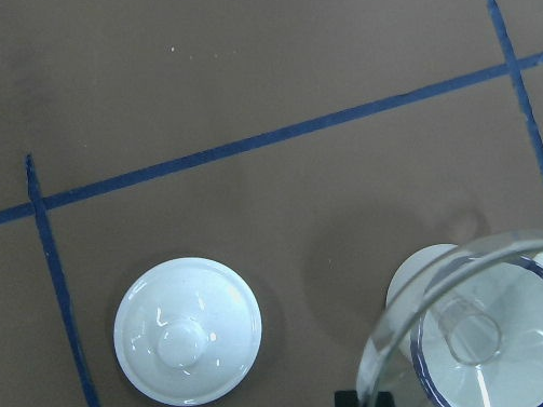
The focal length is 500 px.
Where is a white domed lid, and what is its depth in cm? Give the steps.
Location: (188, 321)
Opposite edges: (114, 331), (260, 331)
Size in pixels = 260 - 114 = 146 px
True size ≈ 10.7 cm
Distance from the camera = focal length · true size / size in pixels = 500 · 10.7 / 146 = 36.6 cm
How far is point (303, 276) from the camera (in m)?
0.402
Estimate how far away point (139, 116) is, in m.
0.396
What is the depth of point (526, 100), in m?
0.432
